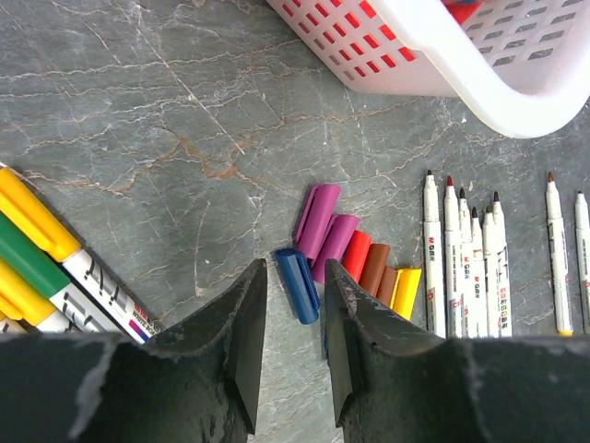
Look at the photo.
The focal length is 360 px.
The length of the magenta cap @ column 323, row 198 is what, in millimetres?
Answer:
39
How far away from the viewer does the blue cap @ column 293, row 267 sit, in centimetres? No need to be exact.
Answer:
18
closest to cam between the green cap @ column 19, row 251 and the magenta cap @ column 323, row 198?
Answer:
green cap
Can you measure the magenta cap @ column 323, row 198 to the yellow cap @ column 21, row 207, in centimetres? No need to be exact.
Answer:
13
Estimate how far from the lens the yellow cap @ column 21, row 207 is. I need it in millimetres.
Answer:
137
